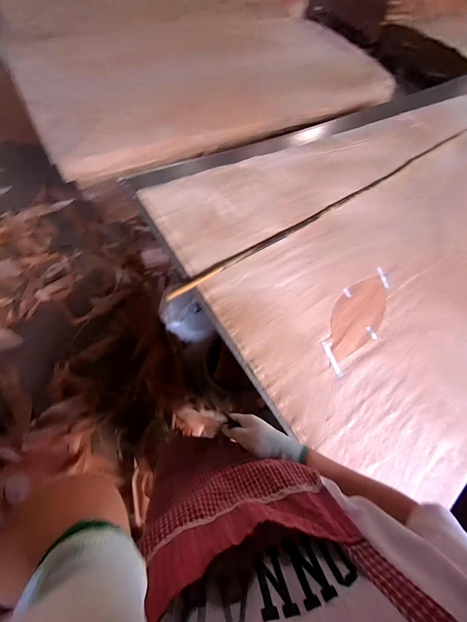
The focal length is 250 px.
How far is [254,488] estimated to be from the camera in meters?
0.315

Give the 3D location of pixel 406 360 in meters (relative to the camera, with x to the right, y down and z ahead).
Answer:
(0.470, 0.134, 0.679)

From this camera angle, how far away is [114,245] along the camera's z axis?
5.599ft

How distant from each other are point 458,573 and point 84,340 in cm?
162.6

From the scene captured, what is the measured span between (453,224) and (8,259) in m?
2.424

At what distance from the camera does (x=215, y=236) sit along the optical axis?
32.13 inches

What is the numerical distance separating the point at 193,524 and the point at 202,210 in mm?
844

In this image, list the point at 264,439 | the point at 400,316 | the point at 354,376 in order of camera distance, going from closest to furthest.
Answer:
the point at 264,439
the point at 354,376
the point at 400,316

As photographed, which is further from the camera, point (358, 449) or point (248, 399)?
point (248, 399)

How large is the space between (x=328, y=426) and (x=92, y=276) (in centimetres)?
156.0

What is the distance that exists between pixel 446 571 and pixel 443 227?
1113 mm

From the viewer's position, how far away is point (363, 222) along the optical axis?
0.924m

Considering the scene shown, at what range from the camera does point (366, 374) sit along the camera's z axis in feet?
2.162

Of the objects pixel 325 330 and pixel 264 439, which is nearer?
pixel 264 439

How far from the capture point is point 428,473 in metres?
0.583

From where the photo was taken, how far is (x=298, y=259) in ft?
2.600

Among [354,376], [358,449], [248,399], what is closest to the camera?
[358,449]

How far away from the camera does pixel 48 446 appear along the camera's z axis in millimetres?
1190

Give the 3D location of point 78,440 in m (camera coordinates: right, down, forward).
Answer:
(-0.770, 0.643, 1.239)

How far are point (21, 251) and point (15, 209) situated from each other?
0.961 feet

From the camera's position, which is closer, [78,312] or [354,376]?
[354,376]

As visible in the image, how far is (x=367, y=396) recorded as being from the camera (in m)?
0.636

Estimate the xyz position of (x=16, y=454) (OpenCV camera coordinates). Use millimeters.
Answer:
(-998, 658, 1145)
